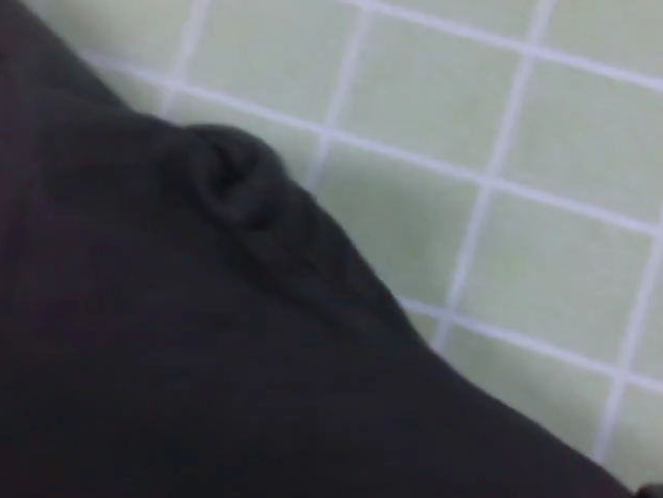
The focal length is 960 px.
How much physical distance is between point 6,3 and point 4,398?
0.384ft

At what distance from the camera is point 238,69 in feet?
0.931

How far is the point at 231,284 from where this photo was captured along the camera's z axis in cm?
26.1

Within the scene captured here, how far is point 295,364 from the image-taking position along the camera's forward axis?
254 millimetres

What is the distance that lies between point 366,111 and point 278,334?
6.9cm

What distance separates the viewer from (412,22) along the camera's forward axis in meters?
0.280

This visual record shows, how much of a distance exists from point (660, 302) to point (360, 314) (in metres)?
0.080

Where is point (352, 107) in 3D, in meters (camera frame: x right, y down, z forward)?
(0.006, -0.040, 0.277)

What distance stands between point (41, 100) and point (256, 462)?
119 millimetres

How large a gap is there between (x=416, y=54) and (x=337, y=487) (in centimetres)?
12.4

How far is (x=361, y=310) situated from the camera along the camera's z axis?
256 mm

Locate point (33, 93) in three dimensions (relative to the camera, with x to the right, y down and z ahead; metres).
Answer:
(-0.085, -0.044, 0.278)

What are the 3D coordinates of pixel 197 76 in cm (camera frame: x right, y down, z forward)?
(-3.9, -5.0, 28.5)

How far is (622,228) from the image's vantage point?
0.259 metres

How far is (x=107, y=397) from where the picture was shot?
25.7cm

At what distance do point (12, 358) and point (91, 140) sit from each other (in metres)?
0.064

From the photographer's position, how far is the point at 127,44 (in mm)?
290

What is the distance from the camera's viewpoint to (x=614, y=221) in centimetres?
26.0
